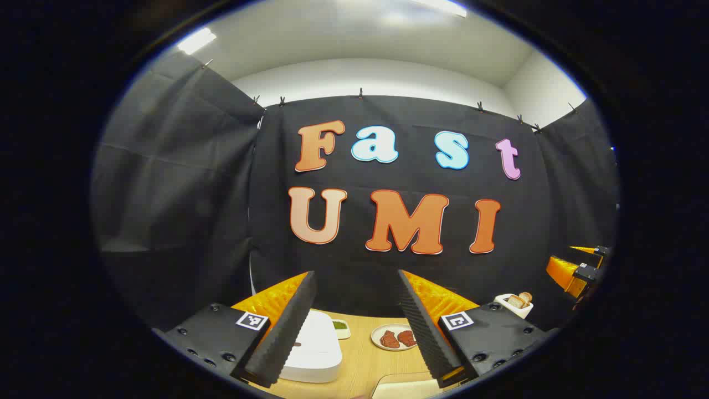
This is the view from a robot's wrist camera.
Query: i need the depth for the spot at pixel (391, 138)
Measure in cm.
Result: It's roughly 82.6 centimetres from the lens.
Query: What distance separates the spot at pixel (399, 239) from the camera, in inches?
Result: About 29.0 inches.
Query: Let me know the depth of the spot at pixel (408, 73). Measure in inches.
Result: 35.5 inches from the camera.
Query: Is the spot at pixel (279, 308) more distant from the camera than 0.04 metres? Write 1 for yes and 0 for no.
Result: 1
